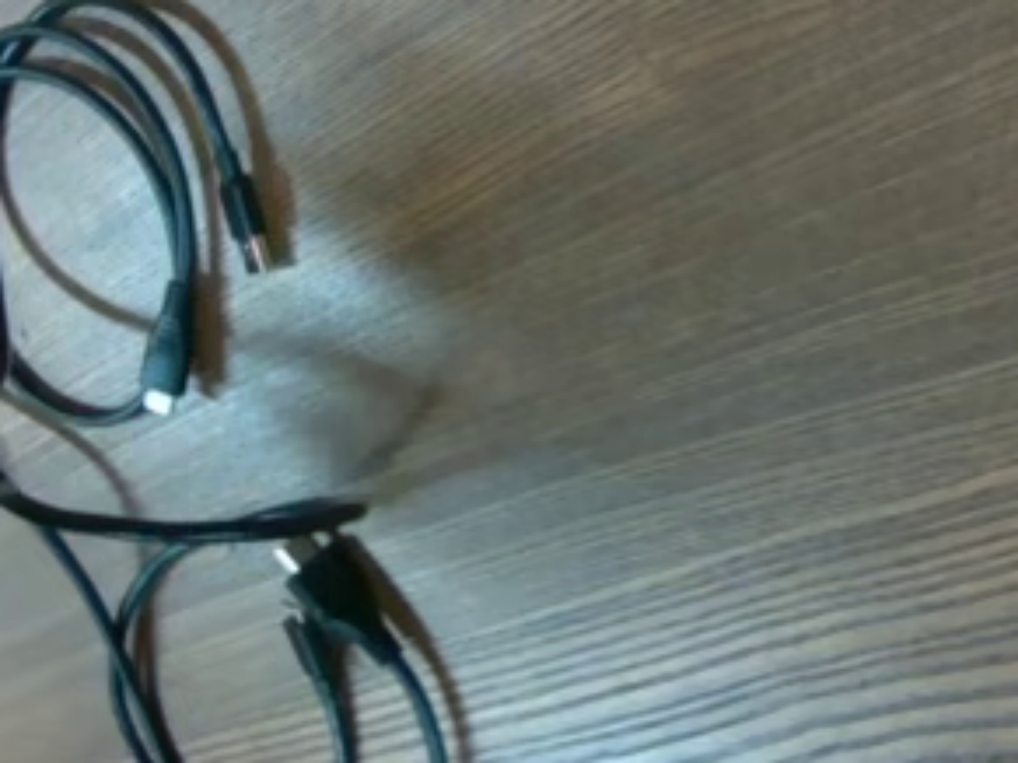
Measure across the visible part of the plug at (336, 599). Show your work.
Actual size ≈ 4.2 cm
Edge pixels: (305, 536), (361, 648)
Size in the image = √((361 - 305)² + (648 - 536)²) = 125 px
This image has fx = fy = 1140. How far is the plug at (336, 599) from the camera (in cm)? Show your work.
Distance = focal length · actual size / size in the image = 1140 · 4.2 / 125 = 38.3 cm
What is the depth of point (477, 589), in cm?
35.3
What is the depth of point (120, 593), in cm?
42.6
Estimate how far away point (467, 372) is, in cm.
34.1
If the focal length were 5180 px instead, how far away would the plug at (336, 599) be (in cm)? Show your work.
Distance = focal length · actual size / size in the image = 5180 · 4.2 / 125 = 174.0 cm
